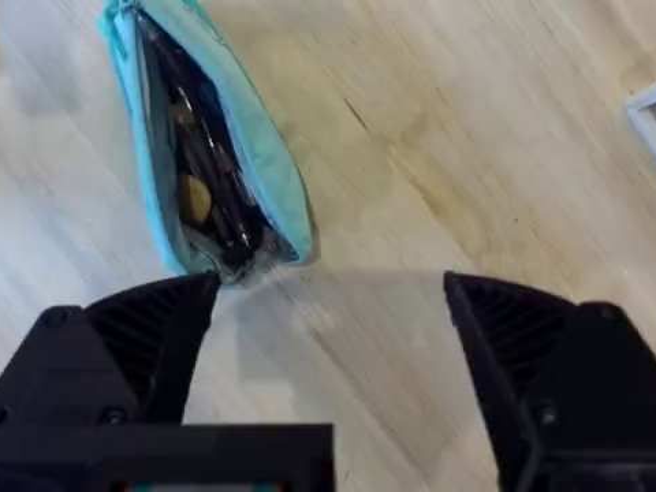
Question: I need the actual distance from the spot at pixel (440,167) to the spot at pixel (193,138), not the on-screen one.
Options: 194 millimetres | 123 millimetres | 306 millimetres
Answer: 194 millimetres

Question: If I'm looking through this camera, how far away is the spot at pixel (293,237)?
Options: 678 millimetres | 321 millimetres
Answer: 321 millimetres

Question: Report the depth value at the spot at pixel (133,103).
Options: 306 millimetres | 783 millimetres | 1251 millimetres | 490 millimetres
Answer: 306 millimetres

Question: What's the range from the camera to the spot at pixel (213,207)?
Options: 597 millimetres | 223 millimetres | 977 millimetres | 365 millimetres
Answer: 365 millimetres

Question: How much distance separates the camera from the spot at pixel (193,138)?
Options: 758 millimetres | 175 millimetres | 364 millimetres | 1576 millimetres
Answer: 364 millimetres

Question: the camera and the spot at pixel (64,63) more than 210 millimetres apart?
Options: Yes | No
Answer: Yes

Question: What's the depth to the spot at pixel (440,167)?
Options: 404 millimetres | 220 millimetres
Answer: 404 millimetres

